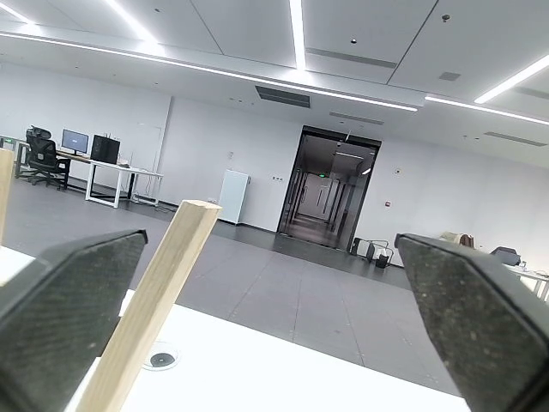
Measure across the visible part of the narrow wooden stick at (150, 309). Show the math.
Actual size ≈ 3.1 cm
Endpoints: (131, 300), (166, 318)
Apparent size = √((166 - 131)² + (318 - 300)²) = 39 px
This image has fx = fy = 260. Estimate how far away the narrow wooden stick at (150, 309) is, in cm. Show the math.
Distance from the camera = focal length × actual size / apparent size = 260 × 3.1 / 39 = 20.7 cm
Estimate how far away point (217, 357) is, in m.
0.38
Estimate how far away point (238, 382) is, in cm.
34.3
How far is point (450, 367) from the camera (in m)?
0.08
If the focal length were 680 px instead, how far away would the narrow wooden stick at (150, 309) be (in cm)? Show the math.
Distance from the camera = focal length × actual size / apparent size = 680 × 3.1 / 39 = 54.1 cm
